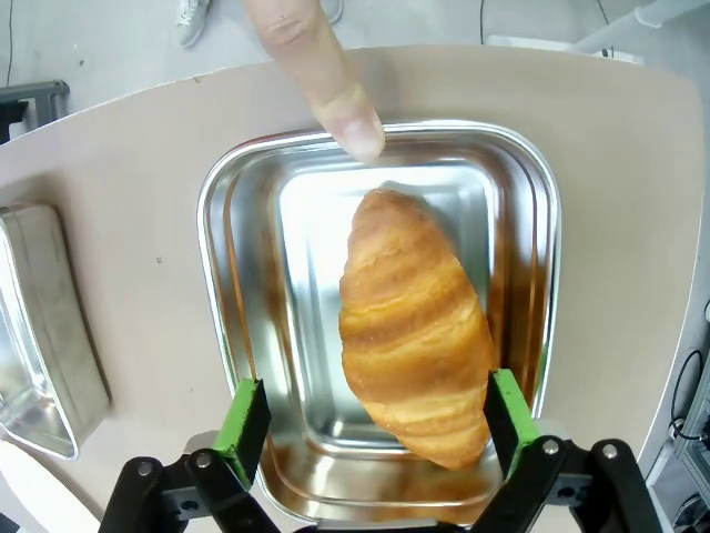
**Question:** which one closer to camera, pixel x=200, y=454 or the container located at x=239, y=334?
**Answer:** Pixel x=200, y=454.

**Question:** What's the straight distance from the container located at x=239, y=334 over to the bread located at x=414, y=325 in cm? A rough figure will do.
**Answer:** 7 centimetres.

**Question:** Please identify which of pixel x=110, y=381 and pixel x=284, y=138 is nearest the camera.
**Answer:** Pixel x=284, y=138.

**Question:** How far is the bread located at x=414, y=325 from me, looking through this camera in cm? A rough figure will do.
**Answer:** 14 centimetres.

